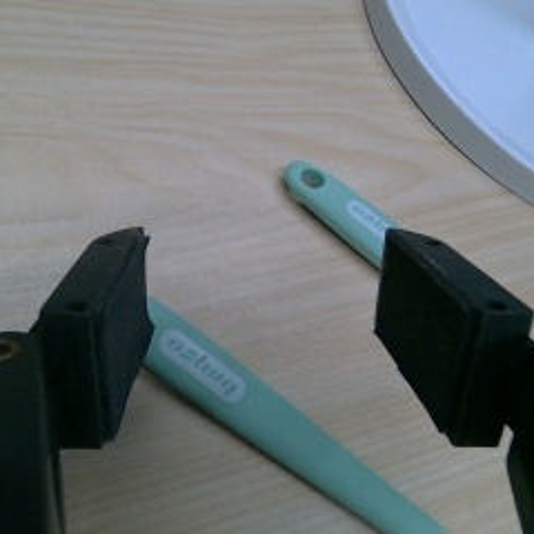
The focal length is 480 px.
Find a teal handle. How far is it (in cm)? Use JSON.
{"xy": [185, 361], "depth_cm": 11.9}
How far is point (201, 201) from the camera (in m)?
0.15
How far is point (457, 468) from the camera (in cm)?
13.5
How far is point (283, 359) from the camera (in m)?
0.13
